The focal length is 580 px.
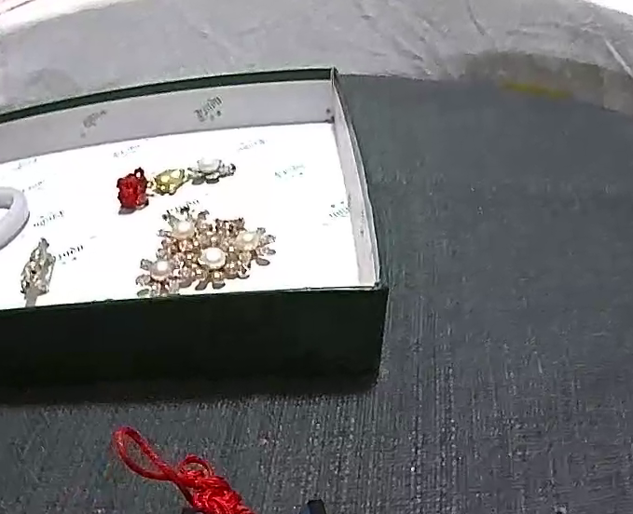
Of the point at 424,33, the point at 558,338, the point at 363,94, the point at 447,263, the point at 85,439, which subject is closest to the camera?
the point at 85,439

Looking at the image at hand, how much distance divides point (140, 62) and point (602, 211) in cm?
40.6

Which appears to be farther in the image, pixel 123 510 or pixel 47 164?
pixel 47 164

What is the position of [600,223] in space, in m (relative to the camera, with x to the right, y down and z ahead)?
(0.139, -0.022, 0.258)

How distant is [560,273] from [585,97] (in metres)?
0.329

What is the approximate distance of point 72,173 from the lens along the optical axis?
1.024 feet

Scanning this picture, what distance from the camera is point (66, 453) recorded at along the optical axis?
0.514 ft

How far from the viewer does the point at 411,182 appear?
0.291 metres

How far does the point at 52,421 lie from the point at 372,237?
0.122 metres

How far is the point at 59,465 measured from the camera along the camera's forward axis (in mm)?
153

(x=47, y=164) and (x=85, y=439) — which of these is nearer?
(x=85, y=439)

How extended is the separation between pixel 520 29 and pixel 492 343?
1.229 ft

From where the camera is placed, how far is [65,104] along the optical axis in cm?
32.9

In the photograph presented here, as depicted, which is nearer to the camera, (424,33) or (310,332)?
(310,332)

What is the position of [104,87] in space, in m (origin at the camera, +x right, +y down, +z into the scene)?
(-0.191, -0.167, 0.499)

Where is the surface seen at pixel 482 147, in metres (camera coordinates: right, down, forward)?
(0.101, -0.070, 0.336)

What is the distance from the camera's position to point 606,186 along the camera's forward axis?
0.970ft

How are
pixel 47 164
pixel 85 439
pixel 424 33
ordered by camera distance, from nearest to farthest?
pixel 85 439 → pixel 47 164 → pixel 424 33

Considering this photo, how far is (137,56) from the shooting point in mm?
490

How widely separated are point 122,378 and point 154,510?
0.052 m

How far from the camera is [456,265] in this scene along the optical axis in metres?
0.229

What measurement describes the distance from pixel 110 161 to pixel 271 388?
0.670 feet

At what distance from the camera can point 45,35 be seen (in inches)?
19.27
